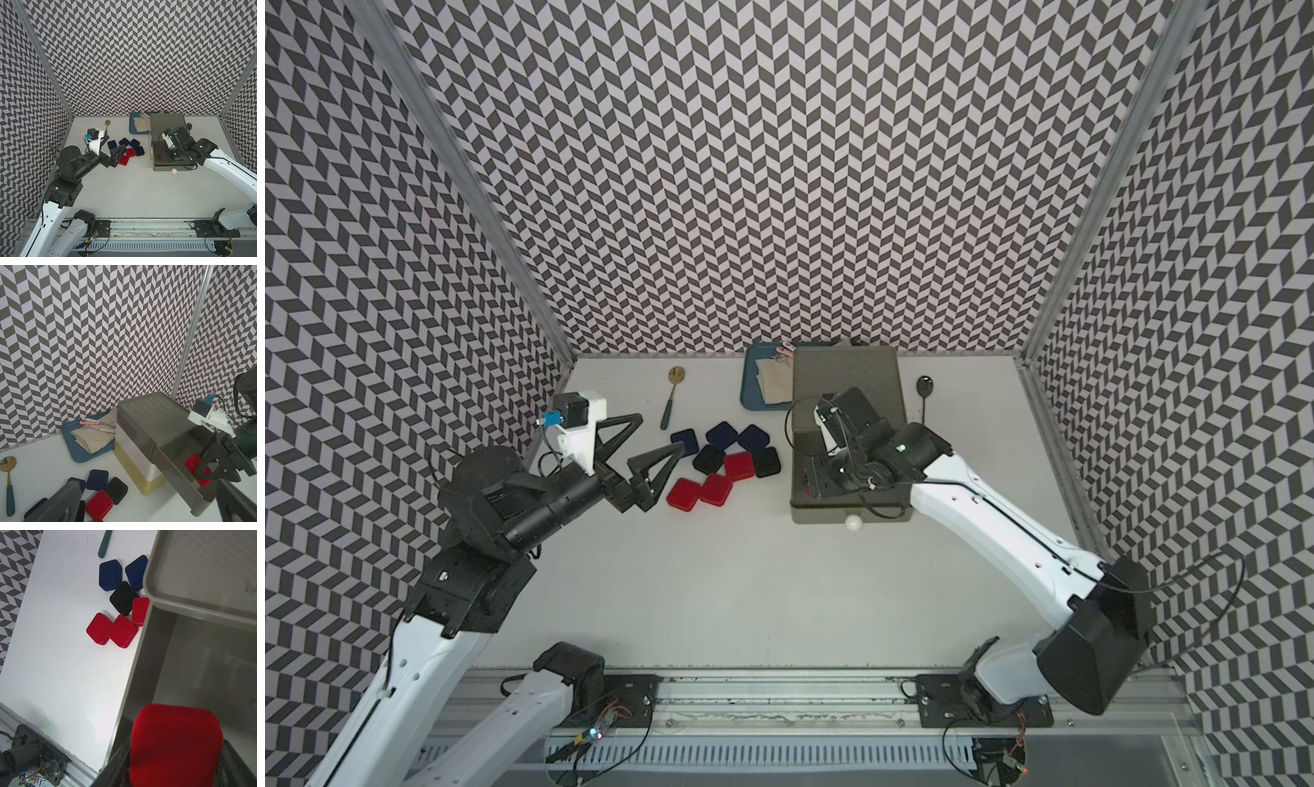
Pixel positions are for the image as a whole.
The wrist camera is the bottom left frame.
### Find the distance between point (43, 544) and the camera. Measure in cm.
Approximately 55.1 centimeters

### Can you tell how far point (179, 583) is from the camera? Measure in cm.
Approximately 8.7 centimeters

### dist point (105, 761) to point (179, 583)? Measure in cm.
Approximately 13.4 centimeters

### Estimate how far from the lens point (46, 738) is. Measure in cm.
Approximately 43.4 centimeters

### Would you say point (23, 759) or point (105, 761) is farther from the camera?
Point (23, 759)

